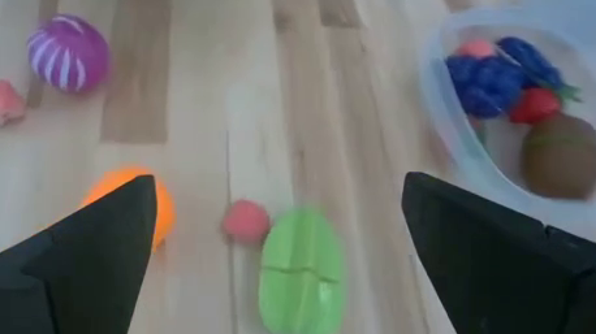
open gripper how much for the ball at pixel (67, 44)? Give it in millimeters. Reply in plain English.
The ball at pixel (67, 44) is roughly 50 millimeters across.
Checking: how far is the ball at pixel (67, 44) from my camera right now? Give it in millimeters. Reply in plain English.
Measured from the camera, the ball at pixel (67, 44) is 266 millimeters away.
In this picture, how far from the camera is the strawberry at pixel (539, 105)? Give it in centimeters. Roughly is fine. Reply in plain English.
The distance from the camera to the strawberry at pixel (539, 105) is 32 centimeters.
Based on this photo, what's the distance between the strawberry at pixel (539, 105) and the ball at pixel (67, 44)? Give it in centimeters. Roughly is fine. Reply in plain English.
The distance from the strawberry at pixel (539, 105) to the ball at pixel (67, 44) is 34 centimeters.
